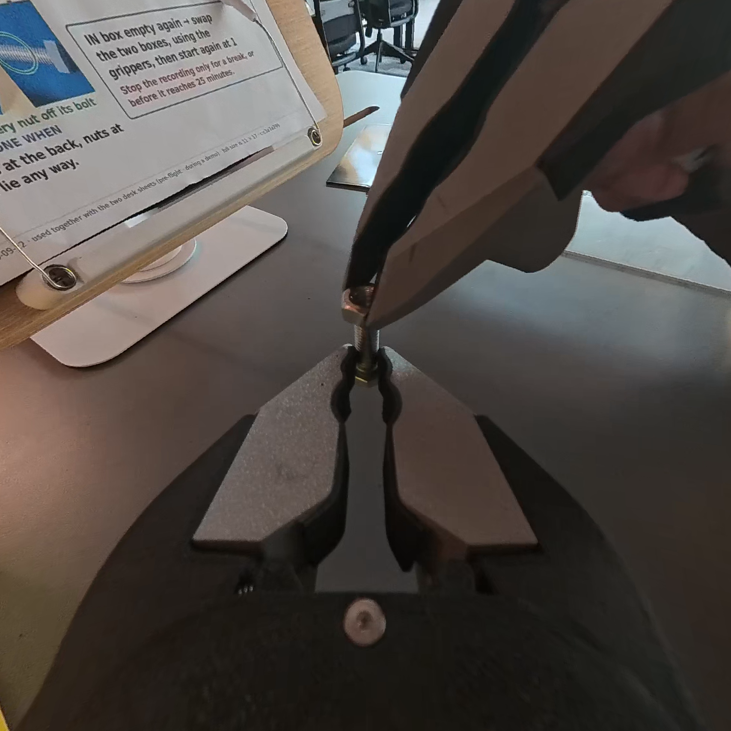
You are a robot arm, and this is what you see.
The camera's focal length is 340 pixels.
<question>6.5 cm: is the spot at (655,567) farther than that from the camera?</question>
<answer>Yes.</answer>
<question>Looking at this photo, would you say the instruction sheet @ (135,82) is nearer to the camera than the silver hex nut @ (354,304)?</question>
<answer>No.</answer>
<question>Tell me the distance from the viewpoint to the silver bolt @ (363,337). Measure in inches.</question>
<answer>5.2</answer>
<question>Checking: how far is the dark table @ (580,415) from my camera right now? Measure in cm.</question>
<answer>21.0</answer>
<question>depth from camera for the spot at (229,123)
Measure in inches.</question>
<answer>9.1</answer>
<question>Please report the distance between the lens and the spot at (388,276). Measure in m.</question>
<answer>0.108</answer>
